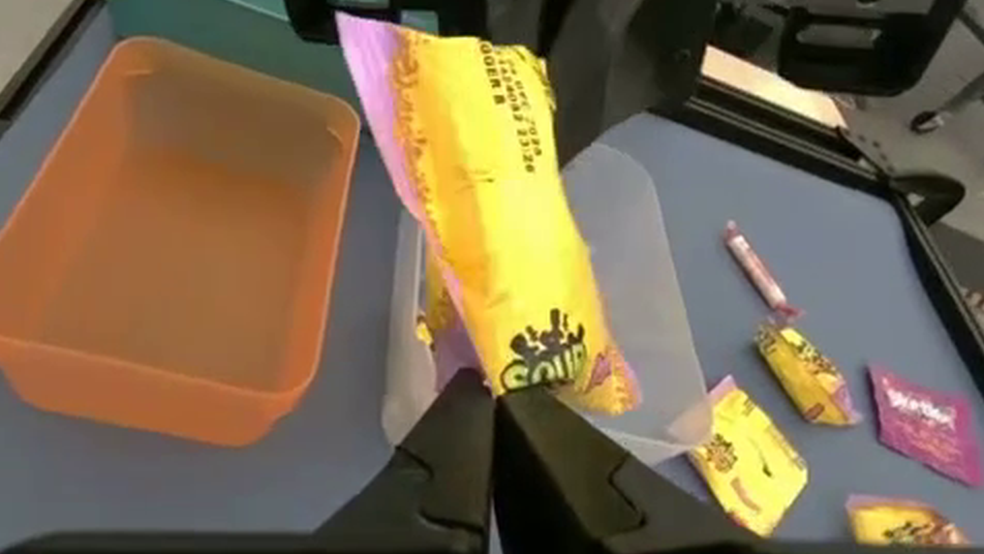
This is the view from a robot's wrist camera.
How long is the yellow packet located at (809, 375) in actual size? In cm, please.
7.6 cm
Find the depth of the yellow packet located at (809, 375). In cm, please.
43.8 cm
